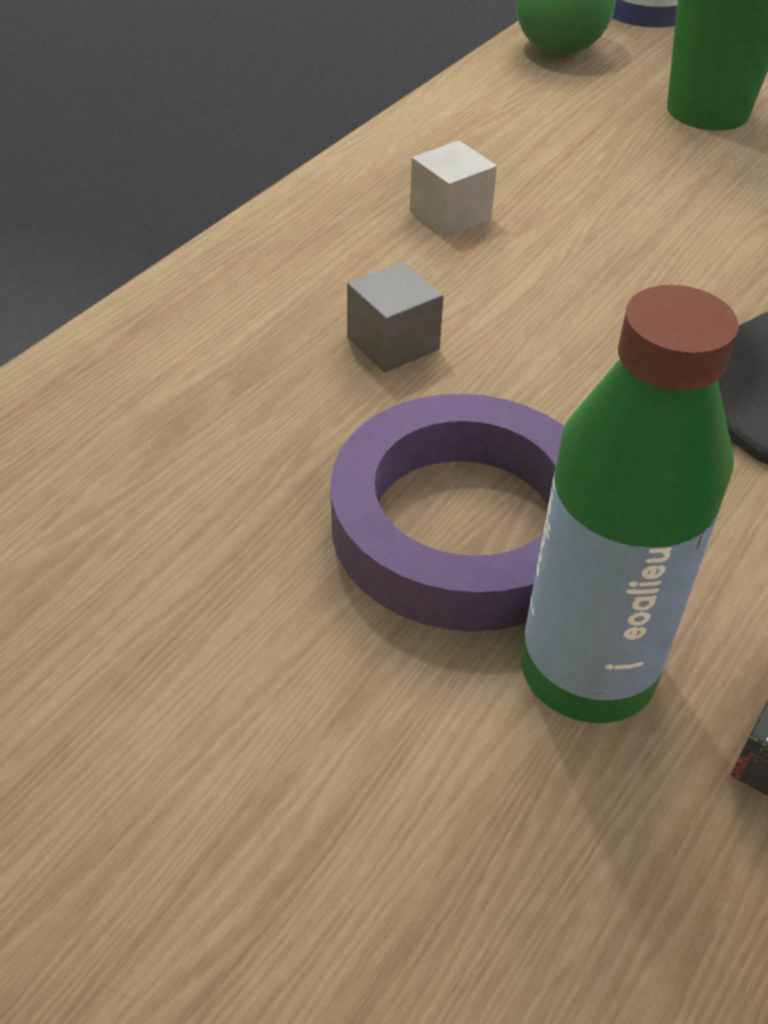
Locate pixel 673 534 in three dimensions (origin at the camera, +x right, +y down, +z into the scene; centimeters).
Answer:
(8.5, 0.7, 32.4)

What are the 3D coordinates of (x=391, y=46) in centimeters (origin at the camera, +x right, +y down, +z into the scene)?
(1.6, -98.7, 234.0)

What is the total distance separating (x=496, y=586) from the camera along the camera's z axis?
1.339 ft

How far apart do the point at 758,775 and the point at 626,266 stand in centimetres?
31.2

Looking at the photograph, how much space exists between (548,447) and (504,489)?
0.095 ft

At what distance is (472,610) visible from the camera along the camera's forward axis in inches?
16.31

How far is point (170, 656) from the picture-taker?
413 millimetres

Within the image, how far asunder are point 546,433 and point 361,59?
204.5 cm

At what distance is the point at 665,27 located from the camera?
0.803 metres

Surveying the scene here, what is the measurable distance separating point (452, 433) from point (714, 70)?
0.347 m

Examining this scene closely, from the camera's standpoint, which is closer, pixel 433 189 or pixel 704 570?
pixel 704 570

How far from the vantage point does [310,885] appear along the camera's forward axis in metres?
0.353

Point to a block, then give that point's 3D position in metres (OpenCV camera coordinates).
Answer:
(452,188), at (0.037, -0.173, 0.589)

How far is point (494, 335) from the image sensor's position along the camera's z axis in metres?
0.550

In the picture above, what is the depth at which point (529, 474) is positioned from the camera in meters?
0.475

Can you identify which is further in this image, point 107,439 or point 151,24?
point 151,24

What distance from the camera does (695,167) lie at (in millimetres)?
667

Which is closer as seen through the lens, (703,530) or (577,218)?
(703,530)
